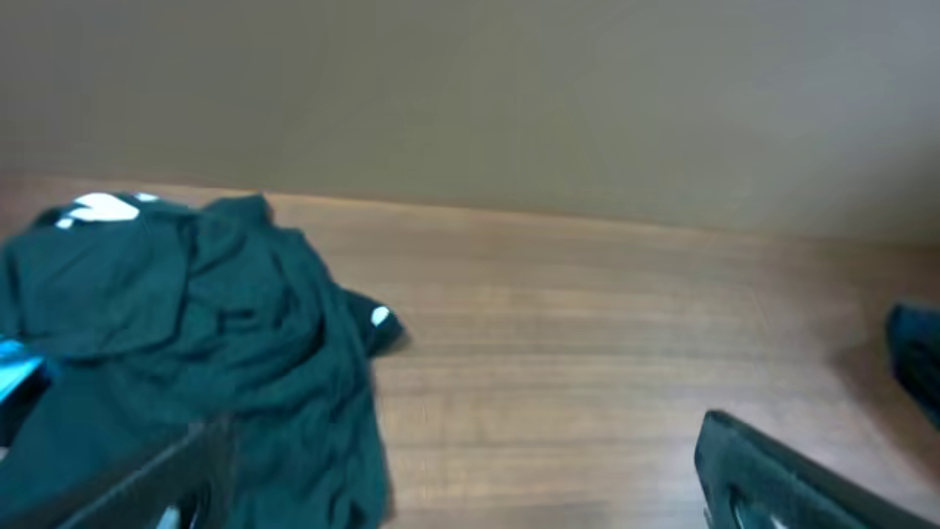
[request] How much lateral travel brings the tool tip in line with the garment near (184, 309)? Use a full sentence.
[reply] The horizontal offset in the image from the tool tip to the garment near (184, 309) is 23.8 cm to the left.
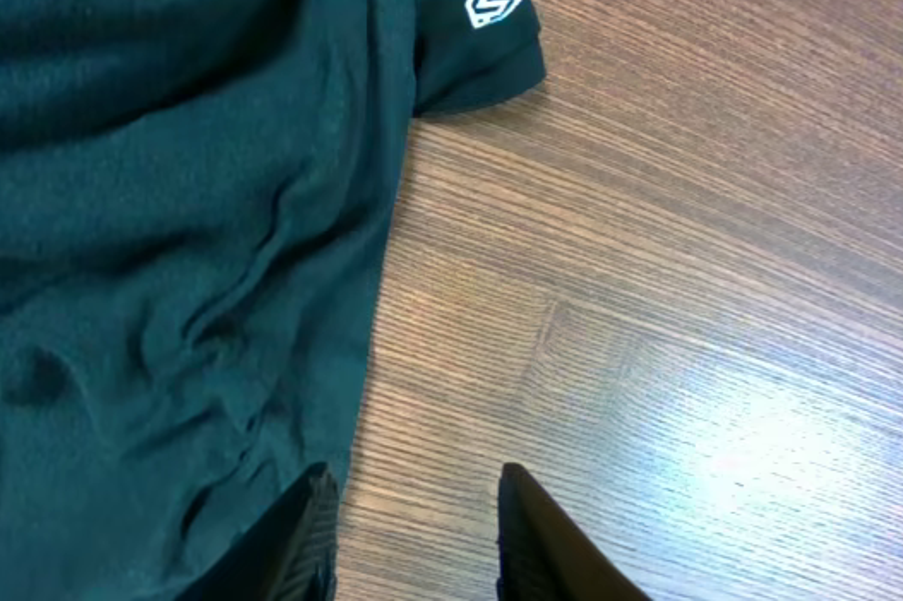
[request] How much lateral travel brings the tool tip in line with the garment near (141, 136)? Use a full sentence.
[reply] The horizontal offset in the image from the tool tip to the garment near (141, 136) is 6.4 cm to the left.
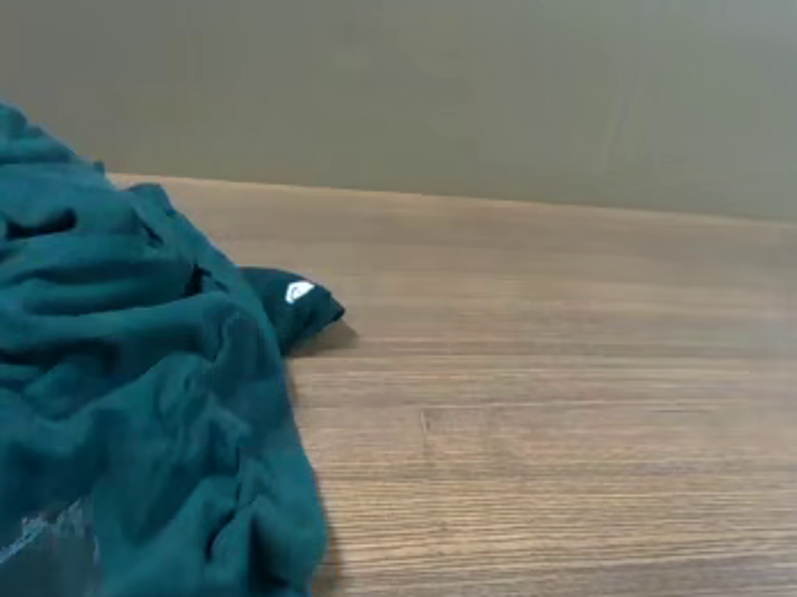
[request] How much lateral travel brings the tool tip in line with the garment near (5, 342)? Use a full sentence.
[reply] The horizontal offset in the image from the tool tip to the garment near (5, 342) is 17.2 cm to the left.
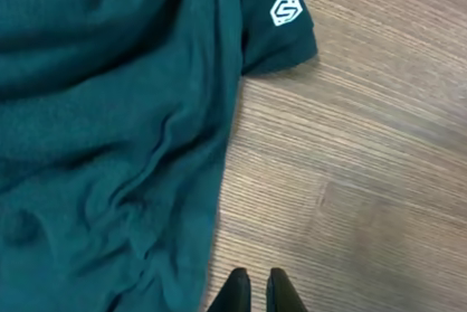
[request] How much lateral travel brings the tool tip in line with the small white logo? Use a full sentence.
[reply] The horizontal offset in the image from the tool tip to the small white logo is 1.5 cm to the right.
